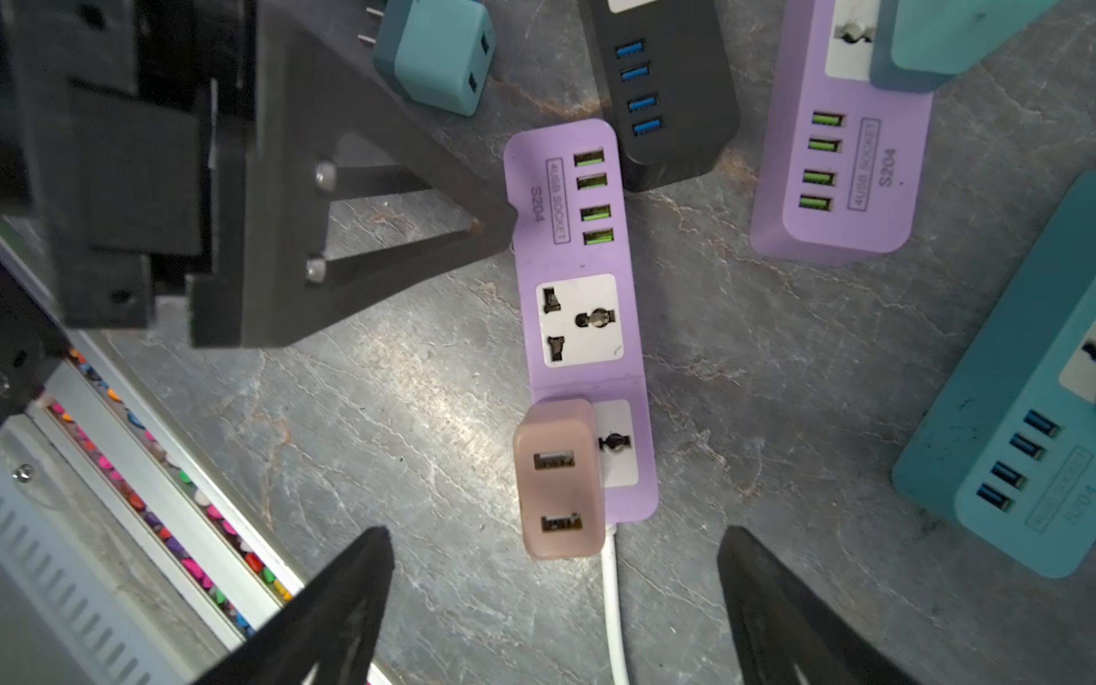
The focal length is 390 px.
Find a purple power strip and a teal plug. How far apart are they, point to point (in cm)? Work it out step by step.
Purple power strip: at (572, 255), depth ≈ 16.2 cm
Teal plug: at (431, 44), depth ≈ 17.3 cm
Gap across the image ≈ 11.1 cm
Depth gap = 17.3 - 16.2 = 1.1 cm
Straight-line distance = √(gap across the image² + depth gap²) = √(11.1² + 1.1²) = 11.2 cm
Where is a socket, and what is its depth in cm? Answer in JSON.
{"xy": [995, 462], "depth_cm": 14.9}
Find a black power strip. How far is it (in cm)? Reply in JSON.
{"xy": [656, 44], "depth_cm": 15.9}
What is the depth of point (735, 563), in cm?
8.8
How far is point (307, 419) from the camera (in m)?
0.208
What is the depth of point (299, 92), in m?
0.073
